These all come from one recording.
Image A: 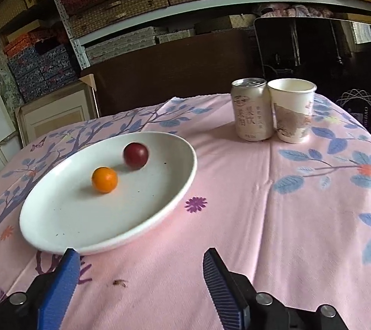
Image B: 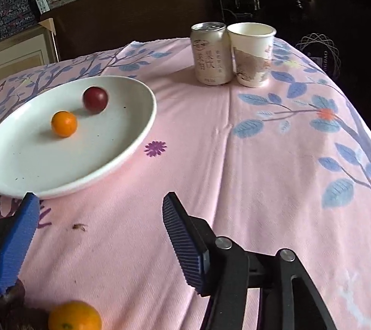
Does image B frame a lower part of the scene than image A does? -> yes
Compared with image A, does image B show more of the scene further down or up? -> down
